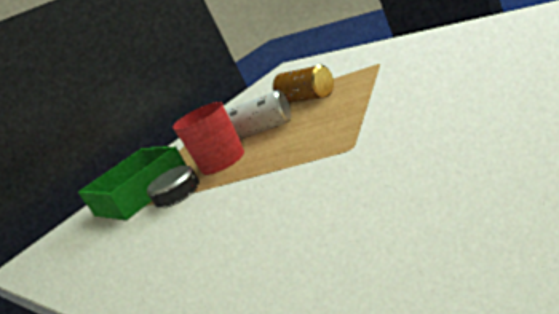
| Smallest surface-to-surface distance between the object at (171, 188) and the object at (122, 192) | 1.4 cm |
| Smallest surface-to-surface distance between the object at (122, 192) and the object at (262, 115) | 9.3 cm |
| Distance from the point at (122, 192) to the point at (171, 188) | 10.0 cm |
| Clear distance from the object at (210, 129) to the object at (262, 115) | 1.3 cm |
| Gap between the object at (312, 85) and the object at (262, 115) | 3.5 cm |
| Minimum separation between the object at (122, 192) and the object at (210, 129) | 2.8 cm |
